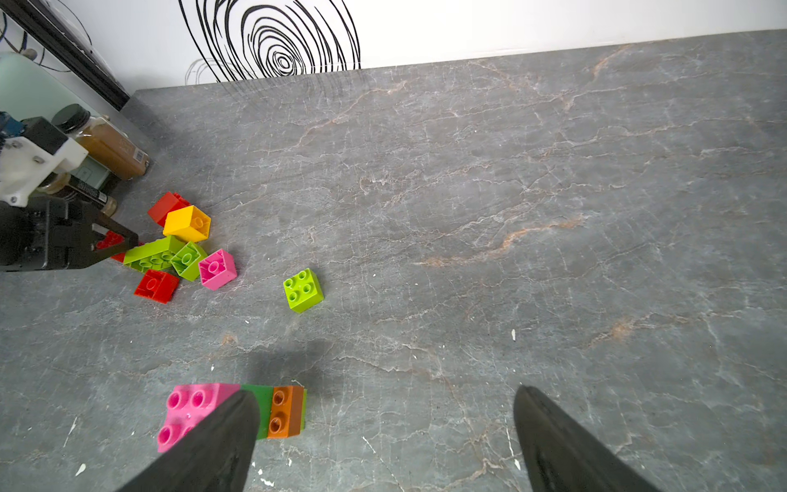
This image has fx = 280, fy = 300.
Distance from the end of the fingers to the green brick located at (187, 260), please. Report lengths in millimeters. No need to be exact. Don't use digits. Three hundred fifty-three millimetres.
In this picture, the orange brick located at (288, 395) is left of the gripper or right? Left.
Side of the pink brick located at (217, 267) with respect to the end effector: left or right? Left.
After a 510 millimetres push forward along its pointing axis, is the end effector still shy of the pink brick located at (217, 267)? No.
